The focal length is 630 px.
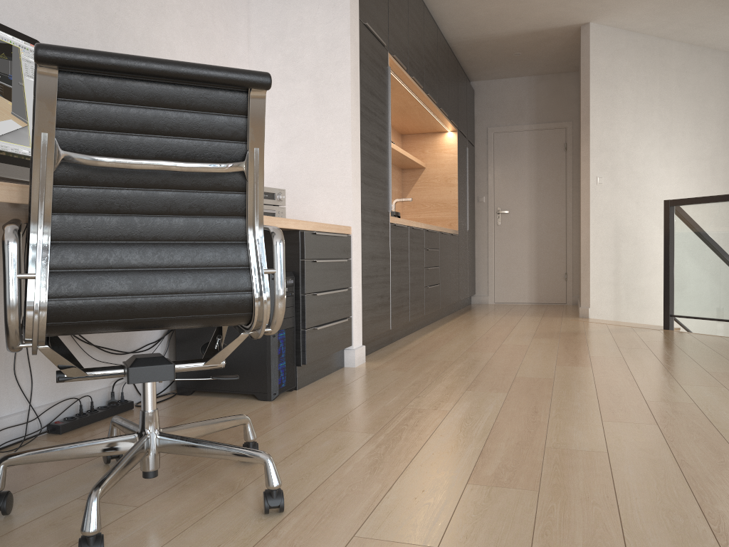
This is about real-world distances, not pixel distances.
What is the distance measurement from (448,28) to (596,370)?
387 cm

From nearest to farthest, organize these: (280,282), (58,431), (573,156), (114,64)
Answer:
(114,64) < (280,282) < (58,431) < (573,156)

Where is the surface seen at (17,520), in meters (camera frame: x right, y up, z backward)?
(-0.79, -0.56, -1.43)

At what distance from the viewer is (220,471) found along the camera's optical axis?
5.71 ft

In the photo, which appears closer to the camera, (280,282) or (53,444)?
(280,282)

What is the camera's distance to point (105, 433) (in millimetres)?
2135

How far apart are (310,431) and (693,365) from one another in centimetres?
224

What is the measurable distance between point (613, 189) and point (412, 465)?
4.87 metres

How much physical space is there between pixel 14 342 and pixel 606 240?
18.0ft

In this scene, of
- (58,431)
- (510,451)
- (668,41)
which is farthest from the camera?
(668,41)

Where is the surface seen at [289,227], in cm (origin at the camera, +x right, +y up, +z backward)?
(-31, 19, -262)

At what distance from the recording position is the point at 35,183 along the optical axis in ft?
4.12

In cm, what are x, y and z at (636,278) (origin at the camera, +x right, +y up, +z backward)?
(262, -5, -608)

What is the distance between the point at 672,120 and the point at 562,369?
4.17 m

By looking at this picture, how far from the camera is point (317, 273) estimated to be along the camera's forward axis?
2.90 m

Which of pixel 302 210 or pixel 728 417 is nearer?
pixel 728 417

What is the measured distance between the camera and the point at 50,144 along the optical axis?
124 centimetres

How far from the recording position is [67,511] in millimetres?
1475

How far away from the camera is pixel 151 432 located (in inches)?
59.6

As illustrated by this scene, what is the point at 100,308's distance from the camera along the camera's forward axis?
134cm

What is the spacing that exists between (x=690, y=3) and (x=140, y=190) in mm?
5530

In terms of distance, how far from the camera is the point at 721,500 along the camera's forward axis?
1505mm

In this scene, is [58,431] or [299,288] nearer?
[58,431]
